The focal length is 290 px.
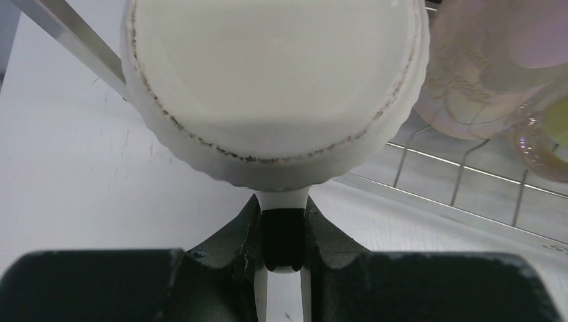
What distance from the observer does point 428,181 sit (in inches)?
9.56

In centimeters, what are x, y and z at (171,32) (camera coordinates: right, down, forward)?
(-3.3, -3.8, 8.3)

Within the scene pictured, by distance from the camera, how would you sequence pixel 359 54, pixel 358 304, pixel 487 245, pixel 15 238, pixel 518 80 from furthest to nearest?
pixel 15 238
pixel 487 245
pixel 518 80
pixel 359 54
pixel 358 304

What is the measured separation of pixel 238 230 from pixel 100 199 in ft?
0.78

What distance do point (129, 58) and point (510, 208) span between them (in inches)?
10.89

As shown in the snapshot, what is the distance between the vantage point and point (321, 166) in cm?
8.3

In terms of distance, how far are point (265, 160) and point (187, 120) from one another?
24mm

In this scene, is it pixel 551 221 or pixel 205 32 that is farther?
pixel 551 221

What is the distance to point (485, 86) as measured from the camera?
15.4 centimetres

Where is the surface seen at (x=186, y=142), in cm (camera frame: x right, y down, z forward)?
(-2.8, -0.6, 8.0)

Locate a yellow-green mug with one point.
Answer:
(559, 121)

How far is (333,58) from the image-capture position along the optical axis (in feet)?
0.27

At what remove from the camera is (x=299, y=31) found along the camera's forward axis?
0.274 feet

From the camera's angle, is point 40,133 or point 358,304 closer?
point 358,304

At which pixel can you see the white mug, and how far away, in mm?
[274, 87], 82 mm

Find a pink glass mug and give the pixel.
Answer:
[469, 73]

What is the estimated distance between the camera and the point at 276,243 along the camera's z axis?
117 mm

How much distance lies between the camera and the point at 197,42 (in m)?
0.08

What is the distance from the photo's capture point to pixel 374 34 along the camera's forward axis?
0.272 feet

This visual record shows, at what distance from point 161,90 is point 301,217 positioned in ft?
0.22
